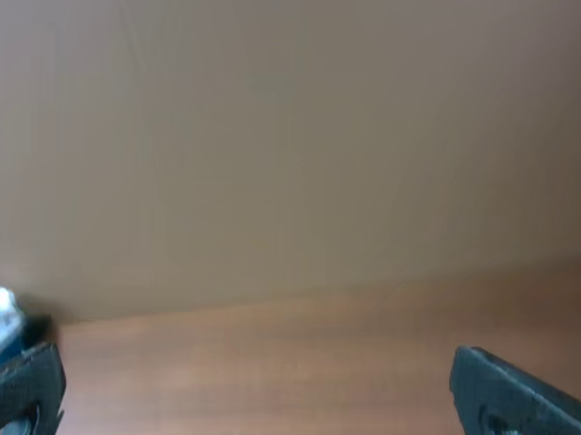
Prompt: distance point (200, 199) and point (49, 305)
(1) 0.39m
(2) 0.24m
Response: 1

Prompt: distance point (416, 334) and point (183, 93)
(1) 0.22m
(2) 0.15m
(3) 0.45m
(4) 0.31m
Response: 3

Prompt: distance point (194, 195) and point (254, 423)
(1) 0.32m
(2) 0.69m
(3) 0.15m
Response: 1

